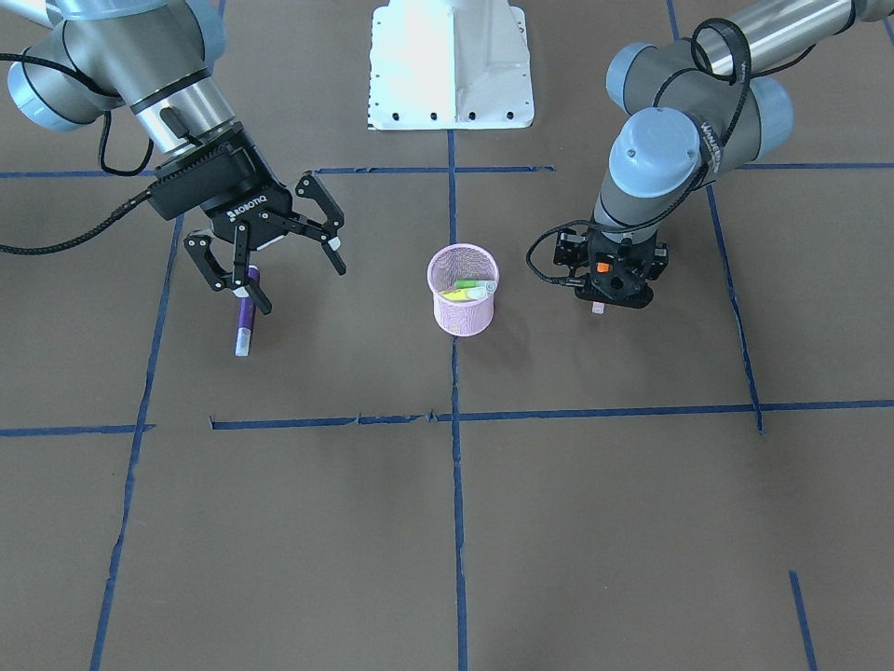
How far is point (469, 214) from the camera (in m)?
0.963
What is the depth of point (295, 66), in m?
1.071
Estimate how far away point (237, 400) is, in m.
0.837
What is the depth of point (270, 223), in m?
0.618
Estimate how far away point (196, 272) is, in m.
0.903
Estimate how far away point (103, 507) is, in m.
0.774
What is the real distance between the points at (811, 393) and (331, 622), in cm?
67.7
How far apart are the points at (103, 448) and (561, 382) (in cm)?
58.4
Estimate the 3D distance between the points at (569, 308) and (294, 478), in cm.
42.7
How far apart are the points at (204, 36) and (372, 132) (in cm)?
34.8
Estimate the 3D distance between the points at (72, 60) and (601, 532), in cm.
71.6
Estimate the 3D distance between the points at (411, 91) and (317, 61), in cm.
18.0
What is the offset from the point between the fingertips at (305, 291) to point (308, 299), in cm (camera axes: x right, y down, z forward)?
-6.3, -0.5, 22.1
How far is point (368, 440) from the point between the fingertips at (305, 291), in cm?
23.2
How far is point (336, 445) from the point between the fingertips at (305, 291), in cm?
23.3
